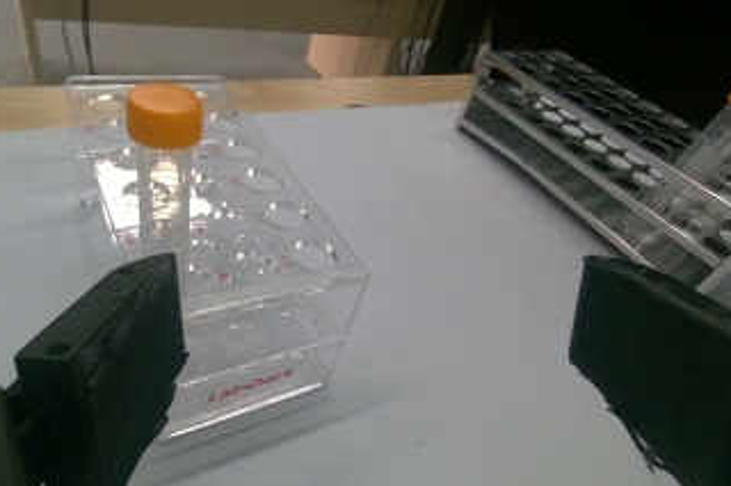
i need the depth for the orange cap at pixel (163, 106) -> 5.3 inches
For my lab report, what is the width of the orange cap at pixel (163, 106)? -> 0.8 inches
